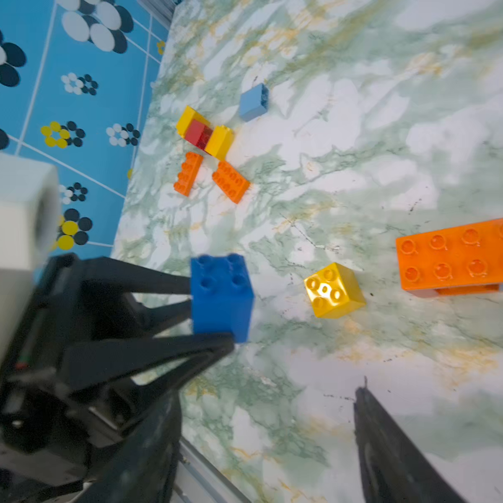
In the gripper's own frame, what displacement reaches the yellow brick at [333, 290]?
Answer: right by 5.2 centimetres, down by 4.0 centimetres and forward by 12.3 centimetres
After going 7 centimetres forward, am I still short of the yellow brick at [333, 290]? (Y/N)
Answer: Y
